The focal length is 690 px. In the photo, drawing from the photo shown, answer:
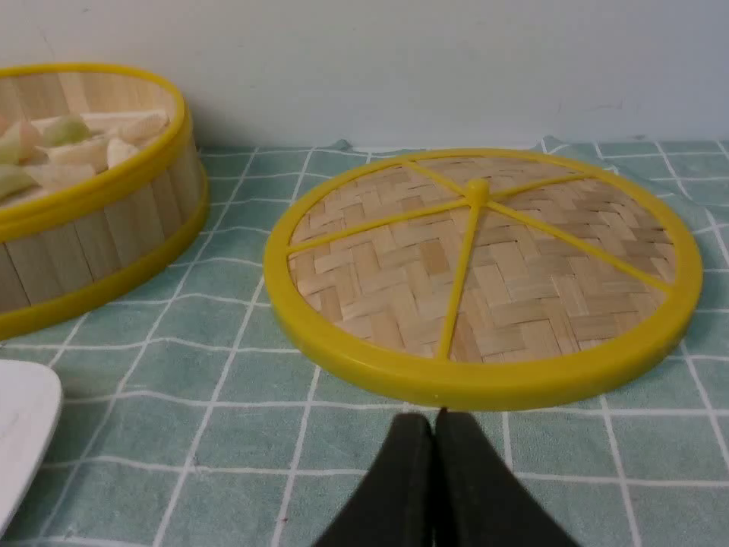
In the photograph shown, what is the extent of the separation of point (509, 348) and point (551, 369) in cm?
2.2

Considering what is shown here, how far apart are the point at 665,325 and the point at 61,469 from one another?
271mm

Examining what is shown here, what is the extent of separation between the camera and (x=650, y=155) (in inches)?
20.17

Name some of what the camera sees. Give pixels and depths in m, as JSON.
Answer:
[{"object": "basket", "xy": [46, 251], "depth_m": 0.356}]

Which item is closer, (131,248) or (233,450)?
(233,450)

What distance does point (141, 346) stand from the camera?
13.83 inches

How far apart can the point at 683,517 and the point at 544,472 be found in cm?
5.2

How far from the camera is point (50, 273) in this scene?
1.188 ft

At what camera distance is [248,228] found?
0.447 m

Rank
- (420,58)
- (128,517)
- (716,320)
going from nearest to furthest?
(128,517), (716,320), (420,58)

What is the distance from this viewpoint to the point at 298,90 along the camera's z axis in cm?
53.4

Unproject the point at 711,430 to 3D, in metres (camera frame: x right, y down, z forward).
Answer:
(0.146, 0.066, 0.285)

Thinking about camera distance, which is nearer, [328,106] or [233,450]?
[233,450]

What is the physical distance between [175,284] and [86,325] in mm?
51

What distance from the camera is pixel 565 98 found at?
526mm

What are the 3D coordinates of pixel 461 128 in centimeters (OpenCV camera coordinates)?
(7.7, -11.5, 54.6)

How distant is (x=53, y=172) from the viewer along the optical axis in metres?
0.457

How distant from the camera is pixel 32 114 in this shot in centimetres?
54.4
